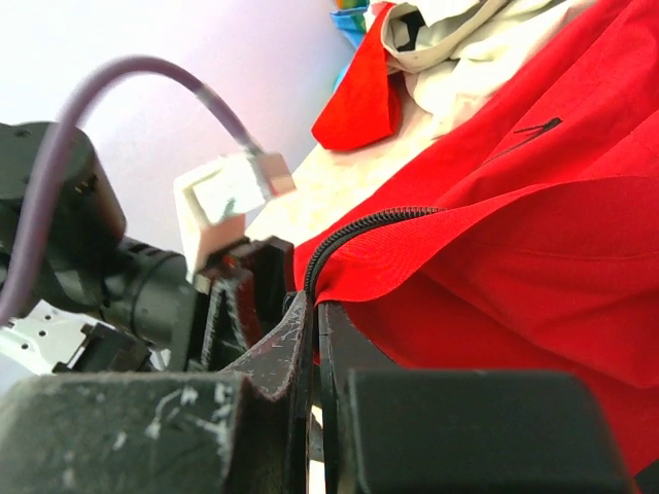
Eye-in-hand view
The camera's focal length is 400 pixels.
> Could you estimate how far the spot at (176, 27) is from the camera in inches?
27.8
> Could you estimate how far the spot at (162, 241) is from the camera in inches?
30.0
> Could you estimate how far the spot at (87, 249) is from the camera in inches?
8.5
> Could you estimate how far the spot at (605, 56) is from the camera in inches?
11.3
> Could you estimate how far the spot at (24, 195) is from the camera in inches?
7.2
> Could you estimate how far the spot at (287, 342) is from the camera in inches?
3.8
